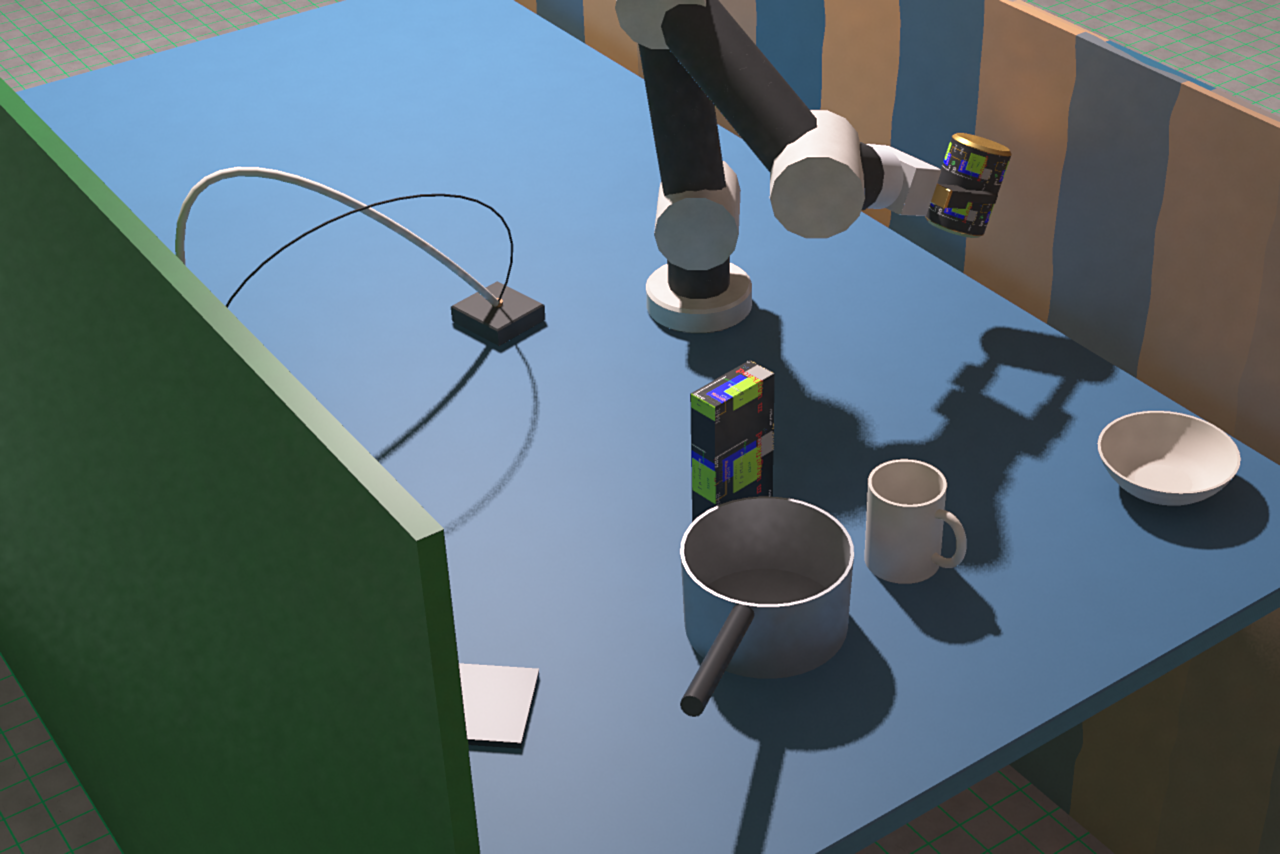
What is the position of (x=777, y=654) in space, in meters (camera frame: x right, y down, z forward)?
(0.133, 0.220, 1.835)

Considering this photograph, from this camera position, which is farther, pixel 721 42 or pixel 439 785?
pixel 721 42

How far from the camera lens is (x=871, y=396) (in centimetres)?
223.9

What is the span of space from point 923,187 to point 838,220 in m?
0.152

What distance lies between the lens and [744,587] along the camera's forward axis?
195.9 cm

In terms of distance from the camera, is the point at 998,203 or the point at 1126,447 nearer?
the point at 1126,447

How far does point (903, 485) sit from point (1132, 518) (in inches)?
10.32

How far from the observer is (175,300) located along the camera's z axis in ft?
4.822

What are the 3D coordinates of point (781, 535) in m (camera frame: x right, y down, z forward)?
(0.146, 0.112, 1.955)

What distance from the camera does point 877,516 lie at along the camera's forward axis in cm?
193.2

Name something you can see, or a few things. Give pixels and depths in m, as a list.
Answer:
- mug (908,522): 1.916 m
- can (973,174): 2.249 m

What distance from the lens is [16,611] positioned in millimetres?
2778

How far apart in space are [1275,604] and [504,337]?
37.65 inches

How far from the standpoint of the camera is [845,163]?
2025mm

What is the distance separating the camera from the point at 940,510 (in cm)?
192.0

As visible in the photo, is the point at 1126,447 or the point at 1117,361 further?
the point at 1117,361

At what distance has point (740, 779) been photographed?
1747mm

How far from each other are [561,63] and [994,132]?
0.889 metres
